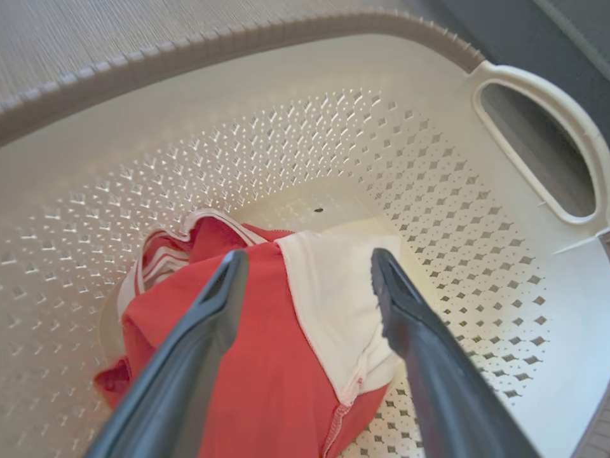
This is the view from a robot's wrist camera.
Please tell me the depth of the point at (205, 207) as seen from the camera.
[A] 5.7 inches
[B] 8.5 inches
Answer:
B
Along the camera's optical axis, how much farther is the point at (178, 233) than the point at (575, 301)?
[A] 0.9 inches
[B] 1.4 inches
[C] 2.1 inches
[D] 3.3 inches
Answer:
C
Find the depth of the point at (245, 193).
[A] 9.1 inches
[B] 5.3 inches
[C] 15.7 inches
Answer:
A
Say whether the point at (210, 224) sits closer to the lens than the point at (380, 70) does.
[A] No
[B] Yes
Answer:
A
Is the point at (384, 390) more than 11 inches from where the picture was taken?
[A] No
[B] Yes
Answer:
A
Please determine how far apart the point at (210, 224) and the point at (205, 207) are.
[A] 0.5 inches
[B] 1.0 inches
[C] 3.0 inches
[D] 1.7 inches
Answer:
A
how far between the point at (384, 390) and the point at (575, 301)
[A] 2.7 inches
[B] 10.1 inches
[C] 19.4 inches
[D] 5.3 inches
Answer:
D
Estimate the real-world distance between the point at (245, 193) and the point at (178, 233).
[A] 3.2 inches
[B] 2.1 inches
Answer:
B
